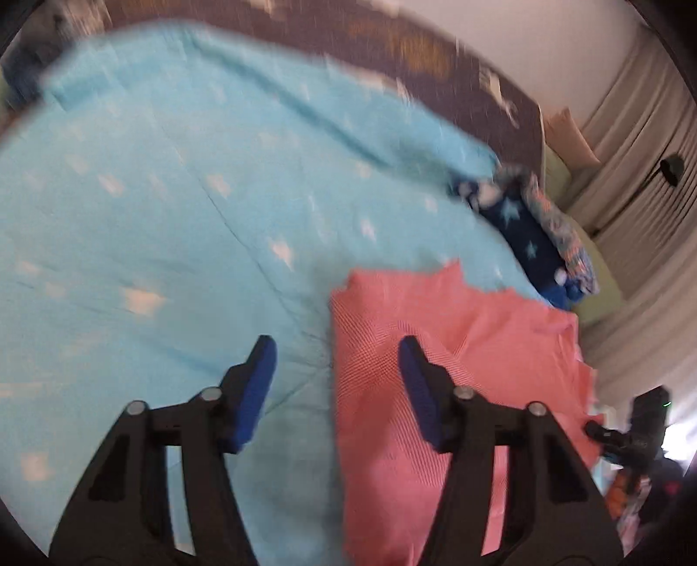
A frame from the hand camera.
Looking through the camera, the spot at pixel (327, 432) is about 11.5 cm away.
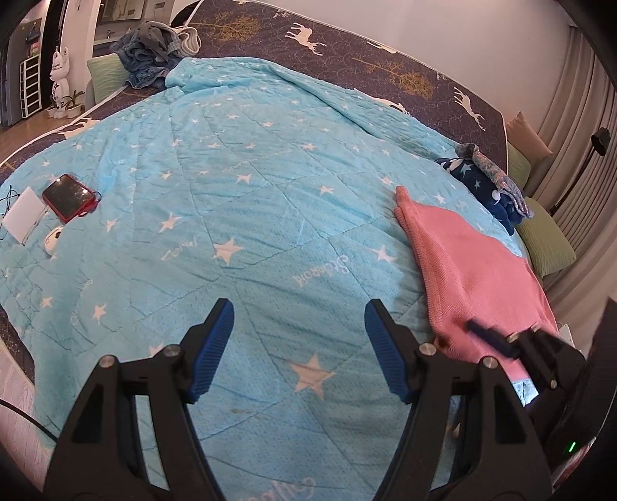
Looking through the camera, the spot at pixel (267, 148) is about 34.7 cm away.
